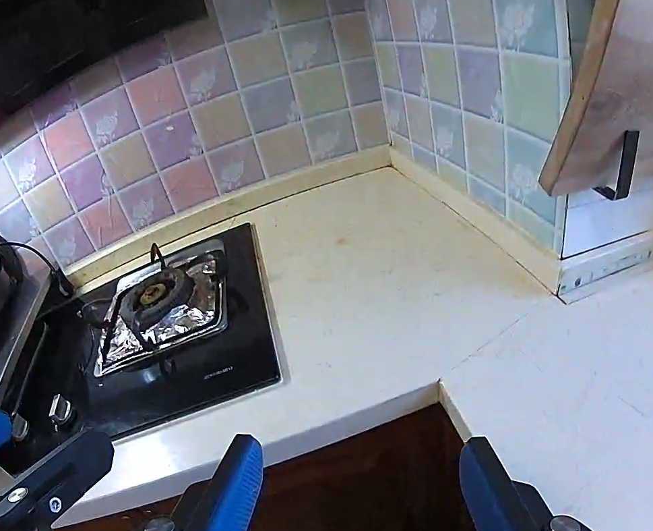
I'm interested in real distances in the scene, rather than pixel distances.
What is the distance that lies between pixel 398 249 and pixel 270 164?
371 mm

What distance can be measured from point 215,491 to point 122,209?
2.744 feet

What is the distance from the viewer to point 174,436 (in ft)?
1.39

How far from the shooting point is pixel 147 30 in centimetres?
59.3

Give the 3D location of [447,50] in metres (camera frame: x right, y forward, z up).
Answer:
(0.164, 0.526, 0.320)

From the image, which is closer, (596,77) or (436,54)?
(596,77)

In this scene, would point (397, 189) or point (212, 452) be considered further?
point (397, 189)

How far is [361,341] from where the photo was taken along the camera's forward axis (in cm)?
47.9

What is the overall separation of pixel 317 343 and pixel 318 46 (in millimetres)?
588

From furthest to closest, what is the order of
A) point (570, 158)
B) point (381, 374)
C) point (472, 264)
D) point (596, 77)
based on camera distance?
1. point (472, 264)
2. point (381, 374)
3. point (570, 158)
4. point (596, 77)

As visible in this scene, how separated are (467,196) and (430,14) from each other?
29.6 centimetres

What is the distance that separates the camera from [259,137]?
2.662 ft

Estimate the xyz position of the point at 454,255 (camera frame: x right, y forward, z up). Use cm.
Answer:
(18.1, 57.3, 1.8)

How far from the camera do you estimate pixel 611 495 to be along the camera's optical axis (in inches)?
9.90

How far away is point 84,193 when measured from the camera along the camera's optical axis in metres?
0.76

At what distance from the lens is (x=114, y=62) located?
0.66 m

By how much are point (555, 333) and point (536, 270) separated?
0.10 m

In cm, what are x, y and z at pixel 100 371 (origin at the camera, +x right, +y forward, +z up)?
(-34.1, 53.8, -14.1)

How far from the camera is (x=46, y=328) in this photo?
695 mm

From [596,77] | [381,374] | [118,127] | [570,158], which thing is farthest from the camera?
[118,127]

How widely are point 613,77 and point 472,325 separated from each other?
12.39 inches

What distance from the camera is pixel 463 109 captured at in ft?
1.81
